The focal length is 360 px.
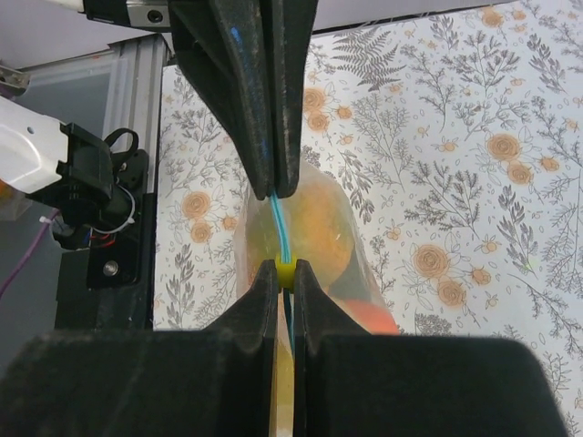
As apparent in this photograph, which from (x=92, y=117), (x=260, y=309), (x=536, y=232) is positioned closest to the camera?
(x=260, y=309)

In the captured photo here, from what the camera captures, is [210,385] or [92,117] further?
[92,117]

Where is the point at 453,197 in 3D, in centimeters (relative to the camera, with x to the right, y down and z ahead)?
(19.8, -3.1, 43.6)

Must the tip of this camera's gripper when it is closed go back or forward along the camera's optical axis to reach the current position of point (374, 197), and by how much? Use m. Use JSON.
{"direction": "forward", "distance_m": 0.301}

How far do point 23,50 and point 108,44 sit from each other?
139 mm

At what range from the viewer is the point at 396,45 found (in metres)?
0.533

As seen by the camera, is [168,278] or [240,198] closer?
[168,278]

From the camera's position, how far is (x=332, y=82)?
524 millimetres

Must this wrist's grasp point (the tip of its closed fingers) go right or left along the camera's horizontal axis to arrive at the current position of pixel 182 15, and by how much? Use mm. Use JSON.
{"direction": "left", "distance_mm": 38}

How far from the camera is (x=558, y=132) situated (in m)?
0.449

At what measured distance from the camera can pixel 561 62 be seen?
0.486 meters

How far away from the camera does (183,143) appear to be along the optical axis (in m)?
0.518

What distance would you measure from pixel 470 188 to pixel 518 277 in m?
0.117

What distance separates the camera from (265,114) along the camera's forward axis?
0.371ft

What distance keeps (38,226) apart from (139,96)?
0.245 m

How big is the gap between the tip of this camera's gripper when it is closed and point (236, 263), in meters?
0.298

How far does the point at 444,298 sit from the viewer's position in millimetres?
395

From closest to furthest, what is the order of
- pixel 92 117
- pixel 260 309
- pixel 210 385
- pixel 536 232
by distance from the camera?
pixel 210 385 → pixel 260 309 → pixel 536 232 → pixel 92 117

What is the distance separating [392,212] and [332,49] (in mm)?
283

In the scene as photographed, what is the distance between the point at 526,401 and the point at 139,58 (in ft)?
2.283

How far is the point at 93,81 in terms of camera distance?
59.2 centimetres

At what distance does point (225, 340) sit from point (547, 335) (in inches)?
17.47

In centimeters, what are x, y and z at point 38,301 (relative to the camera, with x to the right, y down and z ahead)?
(-32.9, 10.3, 46.0)

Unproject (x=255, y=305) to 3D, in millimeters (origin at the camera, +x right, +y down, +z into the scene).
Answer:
(-10, 22, 95)

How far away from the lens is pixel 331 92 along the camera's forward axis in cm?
51.7

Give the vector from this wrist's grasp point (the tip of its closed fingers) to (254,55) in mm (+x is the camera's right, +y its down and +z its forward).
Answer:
(-10, -69, -43)

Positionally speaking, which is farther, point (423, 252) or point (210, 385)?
point (423, 252)
